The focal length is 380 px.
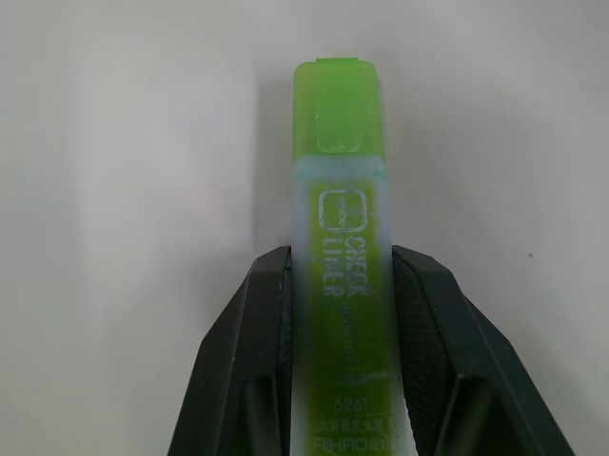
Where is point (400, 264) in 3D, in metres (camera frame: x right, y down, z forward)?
(0.022, 0.008, 0.082)

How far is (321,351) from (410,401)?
0.020m

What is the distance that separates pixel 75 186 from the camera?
109 mm

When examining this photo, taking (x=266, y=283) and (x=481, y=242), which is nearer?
(x=266, y=283)

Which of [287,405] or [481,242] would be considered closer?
[287,405]

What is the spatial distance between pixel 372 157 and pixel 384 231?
18mm

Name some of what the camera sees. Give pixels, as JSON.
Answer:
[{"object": "counter", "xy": [125, 190]}]

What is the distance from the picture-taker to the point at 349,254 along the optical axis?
3.26 inches

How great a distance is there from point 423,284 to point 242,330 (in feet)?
0.112

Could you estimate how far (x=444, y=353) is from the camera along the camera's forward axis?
6.0 cm

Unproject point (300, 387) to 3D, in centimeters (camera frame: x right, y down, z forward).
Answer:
(0.0, 3.3, 7.7)

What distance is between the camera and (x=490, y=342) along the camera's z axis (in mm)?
62

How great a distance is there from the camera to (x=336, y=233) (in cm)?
8.4

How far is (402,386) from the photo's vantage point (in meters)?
0.078

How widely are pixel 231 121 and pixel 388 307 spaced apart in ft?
0.233

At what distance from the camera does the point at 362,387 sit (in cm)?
7.6

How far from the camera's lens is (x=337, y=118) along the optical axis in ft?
0.301
